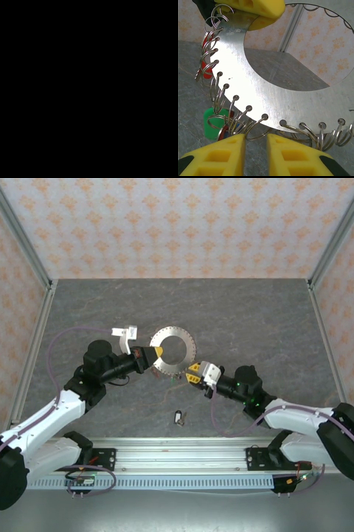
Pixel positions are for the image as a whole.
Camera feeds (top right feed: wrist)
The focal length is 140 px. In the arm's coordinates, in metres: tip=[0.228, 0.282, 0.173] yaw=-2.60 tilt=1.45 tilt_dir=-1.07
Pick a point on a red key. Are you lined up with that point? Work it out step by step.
Red key: pixel (207, 70)
Going straight down, the gripper lands at: (256, 140)
Gap right in the image ~ -0.046 m
Gap up in the image ~ 0.044 m
Image right, in the arm's axes = (cos(yaw), sin(yaw)) = (cos(-2.60), sin(-2.60)) = (-0.857, -0.516)
Image up, in the arm's axes = (-sin(yaw), cos(yaw)) = (0.516, -0.857)
Move = gap right * image right + gap up * image up = -0.046 * (-0.857, -0.516) + 0.044 * (0.516, -0.857) = (0.062, -0.014) m
Target = tip + move = (0.228, 0.282) + (0.062, -0.014) = (0.290, 0.268) m
Distance to move = sqrt(0.062**2 + (-0.014)**2) = 0.064 m
Lined up (within 0.02 m)? 0.064 >= 0.02, so no
